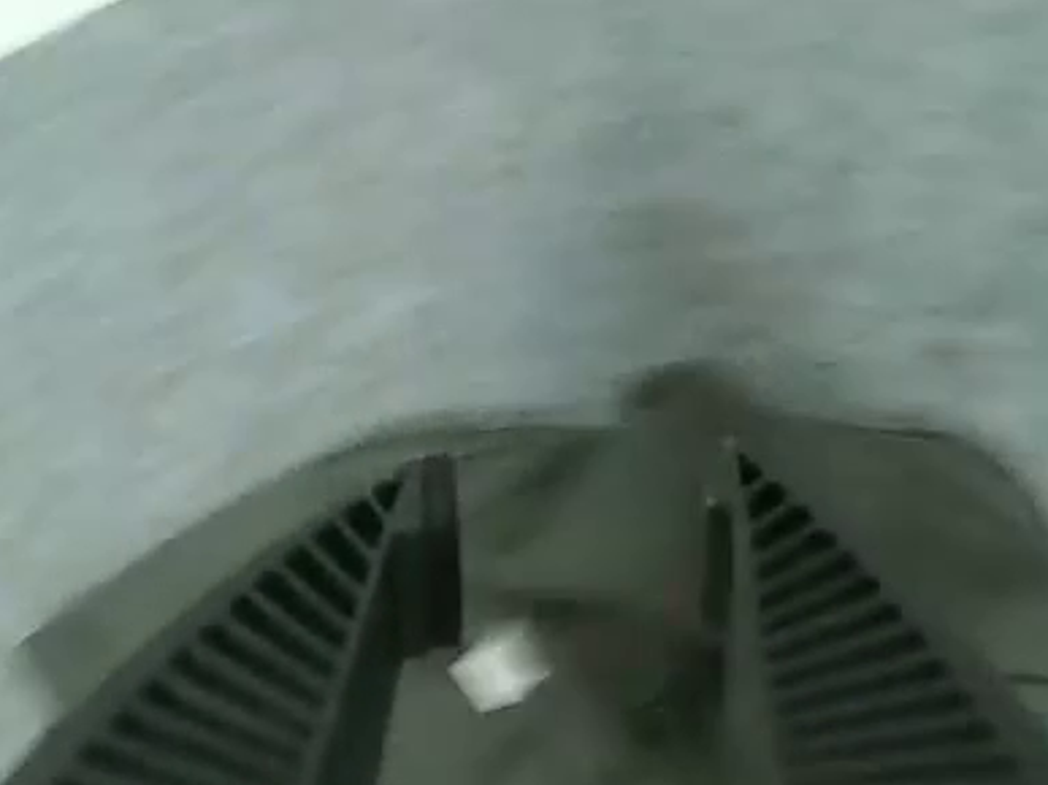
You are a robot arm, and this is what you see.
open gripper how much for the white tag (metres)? 0.024
